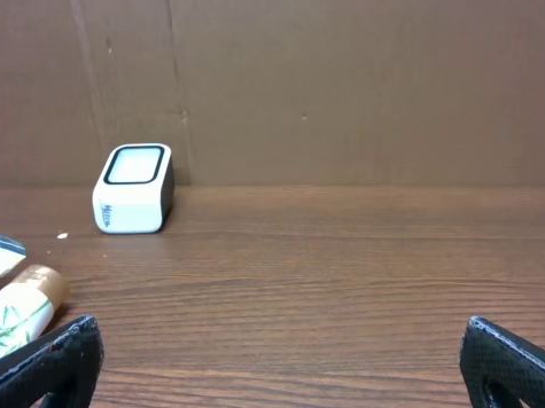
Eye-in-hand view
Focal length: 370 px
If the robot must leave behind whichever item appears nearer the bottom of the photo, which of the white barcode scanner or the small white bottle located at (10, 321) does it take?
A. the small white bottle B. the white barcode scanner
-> B. the white barcode scanner
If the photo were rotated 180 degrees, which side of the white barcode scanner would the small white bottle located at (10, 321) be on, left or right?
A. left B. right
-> B. right
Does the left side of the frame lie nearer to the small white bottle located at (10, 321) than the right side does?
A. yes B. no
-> A. yes
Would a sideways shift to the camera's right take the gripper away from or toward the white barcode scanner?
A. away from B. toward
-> A. away from
